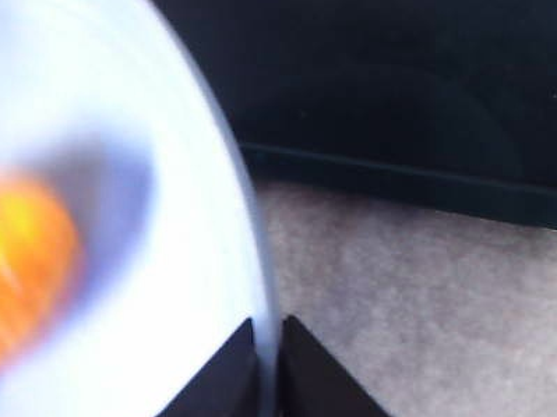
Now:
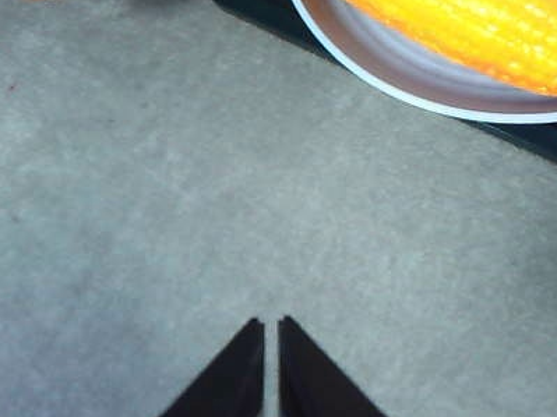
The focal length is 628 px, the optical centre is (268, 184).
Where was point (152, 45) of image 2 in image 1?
hidden
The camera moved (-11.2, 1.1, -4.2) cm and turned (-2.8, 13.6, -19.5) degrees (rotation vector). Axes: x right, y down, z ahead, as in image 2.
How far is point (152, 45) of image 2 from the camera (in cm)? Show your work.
In image 1: hidden, so can't triangulate
Estimated depth ~ 30.0 cm
